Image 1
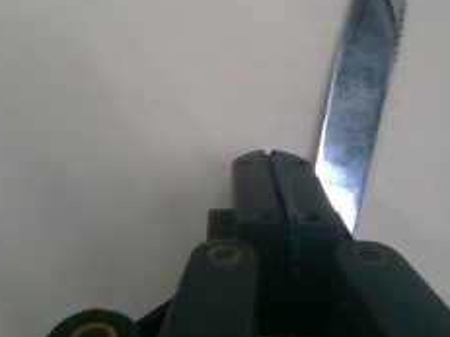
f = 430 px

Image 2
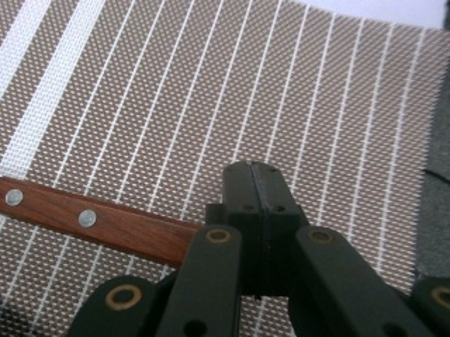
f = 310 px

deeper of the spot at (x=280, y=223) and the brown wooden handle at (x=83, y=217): brown wooden handle at (x=83, y=217)
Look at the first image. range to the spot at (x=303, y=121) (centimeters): 12
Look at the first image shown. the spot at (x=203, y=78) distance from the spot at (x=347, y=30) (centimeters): 4
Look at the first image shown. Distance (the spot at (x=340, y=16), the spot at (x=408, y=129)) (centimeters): 4
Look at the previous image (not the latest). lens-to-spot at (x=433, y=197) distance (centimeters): 11
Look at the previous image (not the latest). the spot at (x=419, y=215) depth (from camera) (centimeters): 11
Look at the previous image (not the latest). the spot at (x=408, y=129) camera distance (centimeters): 11
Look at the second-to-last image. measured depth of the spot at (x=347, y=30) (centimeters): 12
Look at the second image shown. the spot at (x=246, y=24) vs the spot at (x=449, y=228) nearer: spot at (x=246, y=24)
